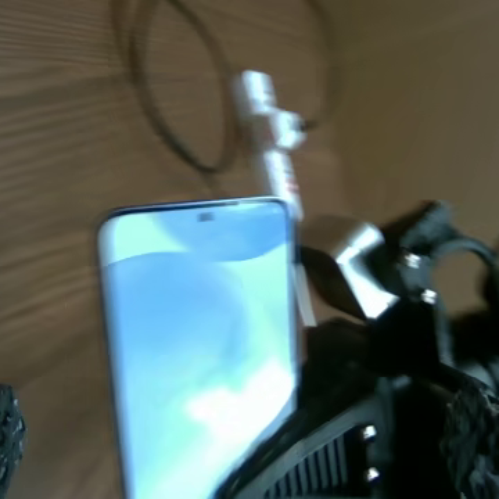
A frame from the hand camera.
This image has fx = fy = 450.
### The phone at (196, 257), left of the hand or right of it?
Left.

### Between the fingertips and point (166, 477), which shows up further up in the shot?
The fingertips.

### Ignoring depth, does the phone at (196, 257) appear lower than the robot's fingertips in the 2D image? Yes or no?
No.

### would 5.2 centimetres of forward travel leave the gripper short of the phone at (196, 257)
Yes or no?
yes

